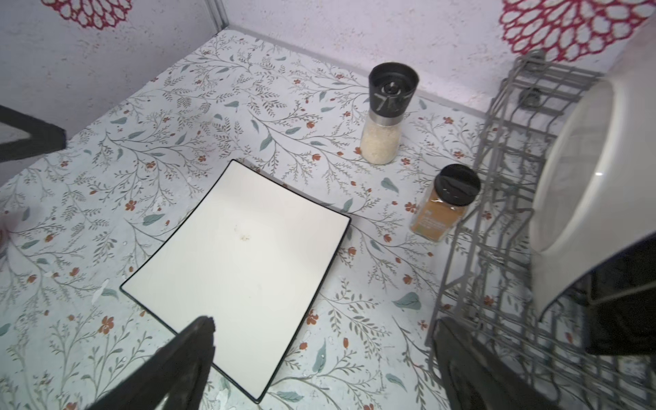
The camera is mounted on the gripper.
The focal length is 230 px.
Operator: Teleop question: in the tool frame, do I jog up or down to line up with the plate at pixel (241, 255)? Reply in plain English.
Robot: In the gripper's frame, pointing straight at the plate at pixel (241, 255) requires the gripper to move down.
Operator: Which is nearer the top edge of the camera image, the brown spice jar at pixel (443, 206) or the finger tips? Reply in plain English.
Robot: The brown spice jar at pixel (443, 206) is nearer the top of the camera image than the finger tips.
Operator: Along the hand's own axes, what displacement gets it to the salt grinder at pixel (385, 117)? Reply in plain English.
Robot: The TCP reaches the salt grinder at pixel (385, 117) after a tool-frame translation of 84 mm to the right, 41 mm up and 256 mm forward.
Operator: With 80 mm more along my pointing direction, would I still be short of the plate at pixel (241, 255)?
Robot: Yep
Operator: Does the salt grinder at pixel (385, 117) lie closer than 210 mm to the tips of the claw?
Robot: Nope
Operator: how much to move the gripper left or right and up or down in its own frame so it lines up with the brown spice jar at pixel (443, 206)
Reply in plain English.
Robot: In the gripper's own frame, pointing the fingers straight at the brown spice jar at pixel (443, 206) calls for a shift of 131 mm to the right and 31 mm down.
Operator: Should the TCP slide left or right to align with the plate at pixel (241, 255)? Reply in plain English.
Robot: With respect to the fingers, the plate at pixel (241, 255) is located on the left.
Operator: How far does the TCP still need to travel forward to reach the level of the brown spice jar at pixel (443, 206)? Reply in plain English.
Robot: Depth-wise, along the approach, the brown spice jar at pixel (443, 206) lies in front of the fingers by 157 mm.
